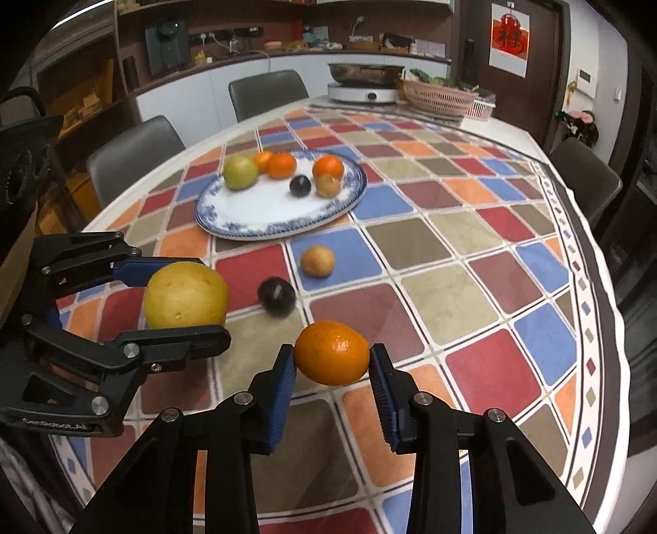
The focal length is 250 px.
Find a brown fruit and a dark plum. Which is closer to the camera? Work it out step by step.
Brown fruit: at (317, 261), depth ≈ 19.4 cm
Dark plum: at (276, 297), depth ≈ 17.2 cm
Depths: 17.2 < 19.4
Answer: dark plum
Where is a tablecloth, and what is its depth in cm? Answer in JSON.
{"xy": [472, 255], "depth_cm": 22.3}
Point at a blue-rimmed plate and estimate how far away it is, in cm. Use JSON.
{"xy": [230, 228], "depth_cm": 24.1}
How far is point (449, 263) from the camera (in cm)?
21.7
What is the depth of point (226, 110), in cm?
96.3
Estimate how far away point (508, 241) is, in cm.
23.5
